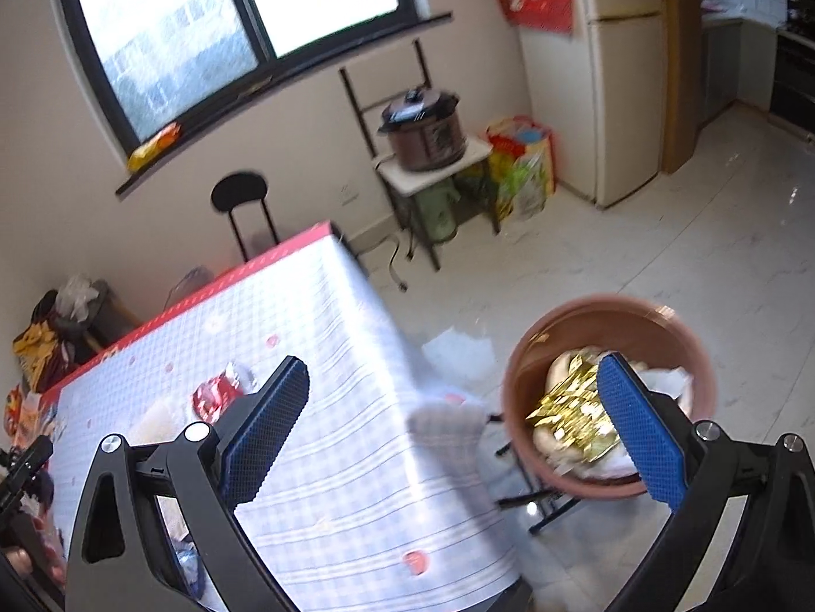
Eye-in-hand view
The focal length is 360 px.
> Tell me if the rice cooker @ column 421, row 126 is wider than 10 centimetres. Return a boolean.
true
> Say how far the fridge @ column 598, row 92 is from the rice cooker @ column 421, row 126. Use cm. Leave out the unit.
67.7
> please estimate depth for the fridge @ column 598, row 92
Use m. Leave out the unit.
1.159
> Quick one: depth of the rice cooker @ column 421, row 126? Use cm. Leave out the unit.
113.1
